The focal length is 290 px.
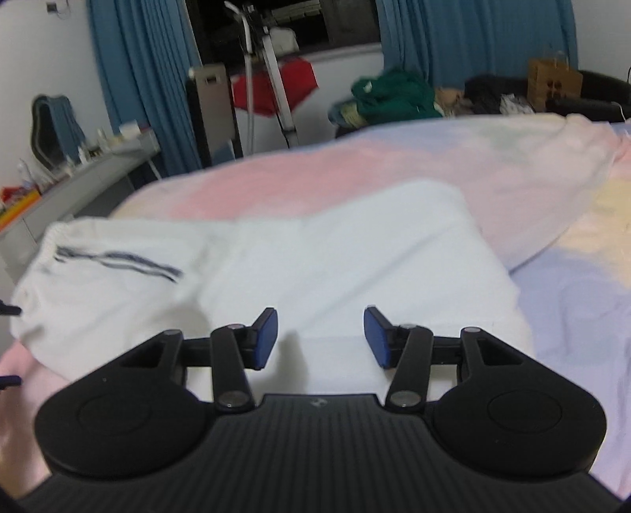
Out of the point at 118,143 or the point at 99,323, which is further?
the point at 118,143

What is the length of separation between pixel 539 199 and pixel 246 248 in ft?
1.29

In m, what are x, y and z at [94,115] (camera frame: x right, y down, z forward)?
(-1.570, -0.902, 1.412)

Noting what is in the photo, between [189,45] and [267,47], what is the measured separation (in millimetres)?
856

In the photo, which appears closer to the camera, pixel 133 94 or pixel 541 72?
pixel 541 72

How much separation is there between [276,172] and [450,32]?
4.822 feet

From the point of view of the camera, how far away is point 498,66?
4.077 feet

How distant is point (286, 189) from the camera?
467 millimetres

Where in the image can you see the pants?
(315, 257)

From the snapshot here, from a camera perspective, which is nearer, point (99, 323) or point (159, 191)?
point (99, 323)

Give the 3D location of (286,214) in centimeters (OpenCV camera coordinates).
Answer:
(-4.9, -4.3, 39.6)

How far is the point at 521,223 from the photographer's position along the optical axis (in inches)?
11.55

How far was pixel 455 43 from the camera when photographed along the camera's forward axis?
1.23 m

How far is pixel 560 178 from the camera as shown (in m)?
0.34

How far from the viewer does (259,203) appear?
1.466 ft

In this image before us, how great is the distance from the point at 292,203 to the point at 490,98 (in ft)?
3.81

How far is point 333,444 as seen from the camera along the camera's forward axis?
46 millimetres

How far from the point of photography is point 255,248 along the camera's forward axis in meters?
0.33
